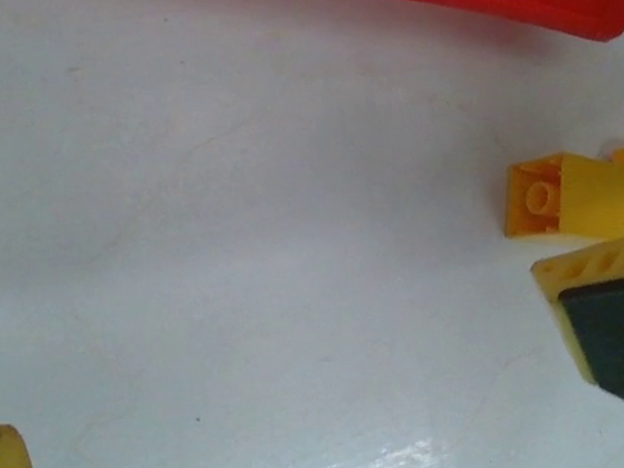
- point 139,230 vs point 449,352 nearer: Point 139,230.
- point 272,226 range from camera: 215mm.
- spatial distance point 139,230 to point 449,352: 129mm.
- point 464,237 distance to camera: 245mm.
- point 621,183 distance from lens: 238mm.
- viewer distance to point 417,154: 239mm.
